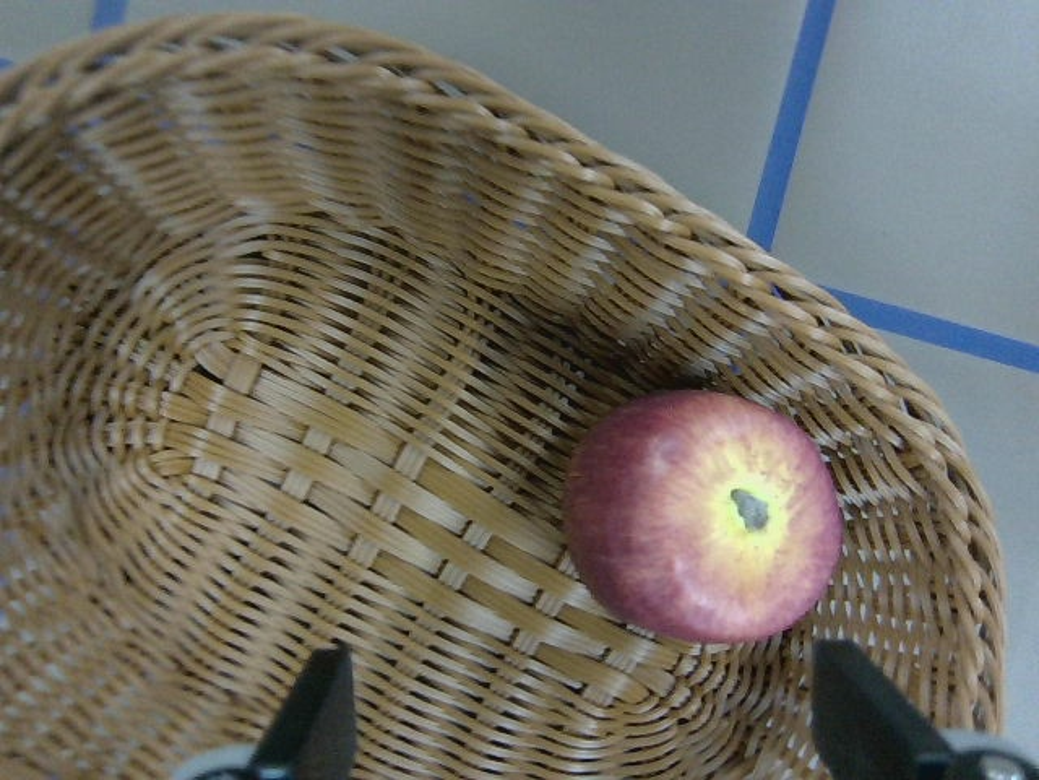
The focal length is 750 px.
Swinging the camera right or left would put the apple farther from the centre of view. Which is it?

left

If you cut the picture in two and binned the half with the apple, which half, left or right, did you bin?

right

